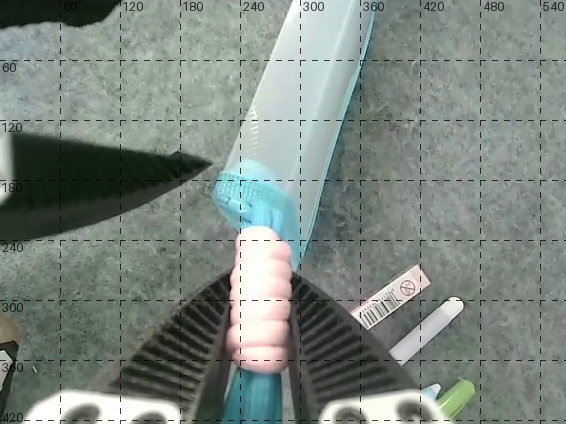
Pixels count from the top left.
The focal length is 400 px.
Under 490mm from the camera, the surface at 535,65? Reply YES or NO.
YES
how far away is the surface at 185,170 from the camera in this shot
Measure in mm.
150mm
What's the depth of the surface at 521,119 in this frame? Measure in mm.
310mm
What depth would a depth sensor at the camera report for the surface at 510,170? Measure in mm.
302mm
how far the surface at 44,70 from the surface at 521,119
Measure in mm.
351mm
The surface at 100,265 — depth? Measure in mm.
265mm
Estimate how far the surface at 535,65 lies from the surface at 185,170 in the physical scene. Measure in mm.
309mm
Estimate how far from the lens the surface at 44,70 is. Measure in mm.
281mm
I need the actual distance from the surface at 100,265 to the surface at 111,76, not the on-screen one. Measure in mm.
131mm
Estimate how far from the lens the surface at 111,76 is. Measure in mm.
285mm
